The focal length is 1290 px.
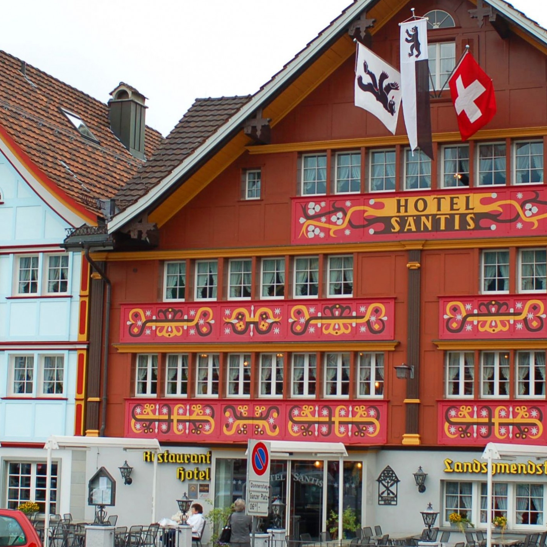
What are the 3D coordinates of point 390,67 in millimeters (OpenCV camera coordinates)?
(2561, -4498, 28241)

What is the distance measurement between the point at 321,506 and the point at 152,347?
18.5 ft

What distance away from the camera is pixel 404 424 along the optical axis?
2815 centimetres

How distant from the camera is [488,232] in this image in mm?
28172

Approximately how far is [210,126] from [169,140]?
1104 mm

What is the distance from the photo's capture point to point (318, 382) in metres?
29.2

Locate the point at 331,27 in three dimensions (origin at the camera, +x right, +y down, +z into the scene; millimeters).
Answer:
(1280, -5410, 28428)

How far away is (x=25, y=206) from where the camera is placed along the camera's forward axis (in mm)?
32084

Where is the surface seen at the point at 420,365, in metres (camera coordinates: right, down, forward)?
(3.20, 2.00, 28.19)

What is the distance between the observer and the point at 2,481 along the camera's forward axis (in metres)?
31.7

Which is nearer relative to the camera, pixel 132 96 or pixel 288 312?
pixel 288 312

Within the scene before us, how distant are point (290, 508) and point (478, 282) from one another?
6476 millimetres

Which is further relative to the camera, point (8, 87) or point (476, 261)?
point (8, 87)

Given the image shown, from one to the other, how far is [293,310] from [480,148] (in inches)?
219

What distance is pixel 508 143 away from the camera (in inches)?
1113

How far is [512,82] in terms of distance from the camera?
28.4 m

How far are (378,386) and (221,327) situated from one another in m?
4.08

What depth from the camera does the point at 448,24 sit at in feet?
94.7

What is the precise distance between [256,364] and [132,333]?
3292 mm

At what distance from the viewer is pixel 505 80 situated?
28450 mm

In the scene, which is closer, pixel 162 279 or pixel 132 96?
pixel 162 279
